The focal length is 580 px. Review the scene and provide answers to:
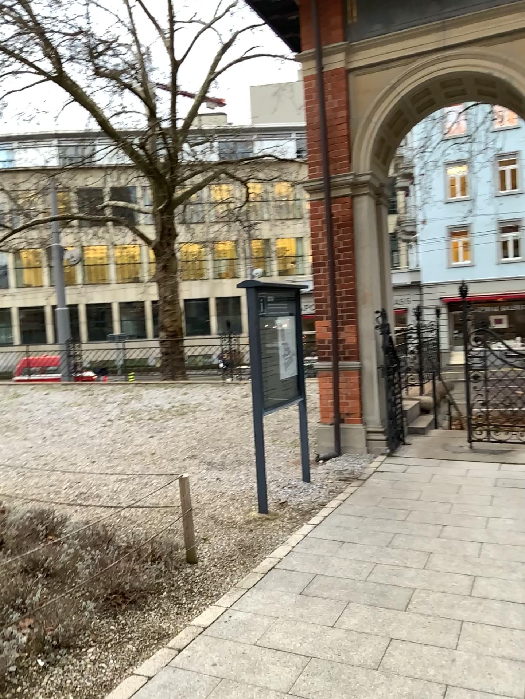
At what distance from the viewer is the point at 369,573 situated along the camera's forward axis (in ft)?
11.6

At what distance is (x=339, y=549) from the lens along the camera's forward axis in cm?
397

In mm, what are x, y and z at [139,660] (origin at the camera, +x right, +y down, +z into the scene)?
(-562, 1474, 2686)

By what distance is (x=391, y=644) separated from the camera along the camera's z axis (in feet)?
8.97

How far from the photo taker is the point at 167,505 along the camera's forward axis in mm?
4770

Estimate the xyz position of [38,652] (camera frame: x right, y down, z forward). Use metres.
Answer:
(-1.06, 1.48, 2.76)

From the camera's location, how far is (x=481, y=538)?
4.07m

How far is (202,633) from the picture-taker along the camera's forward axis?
9.51ft

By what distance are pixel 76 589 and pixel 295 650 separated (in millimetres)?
1204

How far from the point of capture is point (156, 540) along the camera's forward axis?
355 centimetres

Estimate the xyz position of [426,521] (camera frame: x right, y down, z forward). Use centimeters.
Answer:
(127, 138, 447)

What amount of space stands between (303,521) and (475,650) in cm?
205

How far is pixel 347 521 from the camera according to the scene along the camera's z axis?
179 inches

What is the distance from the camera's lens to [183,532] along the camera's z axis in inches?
148
